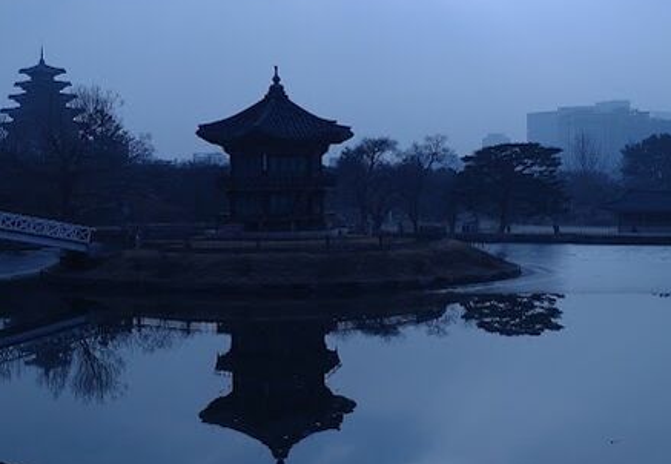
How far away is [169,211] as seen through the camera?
61.2 metres

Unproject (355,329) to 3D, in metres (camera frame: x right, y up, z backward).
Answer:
(0.52, -2.58, -25.42)

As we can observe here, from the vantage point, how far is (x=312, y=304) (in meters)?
30.5

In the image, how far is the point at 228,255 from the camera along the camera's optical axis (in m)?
35.2

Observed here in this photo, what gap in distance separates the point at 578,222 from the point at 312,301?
51503 millimetres

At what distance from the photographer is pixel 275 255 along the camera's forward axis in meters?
35.1

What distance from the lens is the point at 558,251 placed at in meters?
51.6

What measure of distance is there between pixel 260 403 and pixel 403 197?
50.7 meters

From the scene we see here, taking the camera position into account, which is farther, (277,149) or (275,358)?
(277,149)

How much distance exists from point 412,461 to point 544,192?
168 ft

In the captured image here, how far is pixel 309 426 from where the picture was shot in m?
14.7

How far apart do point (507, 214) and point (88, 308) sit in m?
37.8

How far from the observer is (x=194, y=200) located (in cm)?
6294

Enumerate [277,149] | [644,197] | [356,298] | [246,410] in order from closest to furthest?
[246,410] < [356,298] < [277,149] < [644,197]

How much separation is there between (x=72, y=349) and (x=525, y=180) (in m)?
43.9

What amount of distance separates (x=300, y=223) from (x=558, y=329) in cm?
1796

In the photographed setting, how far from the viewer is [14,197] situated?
162 ft

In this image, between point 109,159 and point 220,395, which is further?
point 109,159

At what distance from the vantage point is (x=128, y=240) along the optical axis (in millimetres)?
39267

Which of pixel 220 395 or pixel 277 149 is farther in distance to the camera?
pixel 277 149

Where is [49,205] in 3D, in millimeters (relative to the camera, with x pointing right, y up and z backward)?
(-15260, 1435, -50461)

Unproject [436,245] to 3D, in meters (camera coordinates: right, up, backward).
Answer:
(4.20, -0.54, -40.15)

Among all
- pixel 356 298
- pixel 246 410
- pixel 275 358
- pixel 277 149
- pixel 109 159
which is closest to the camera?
pixel 246 410
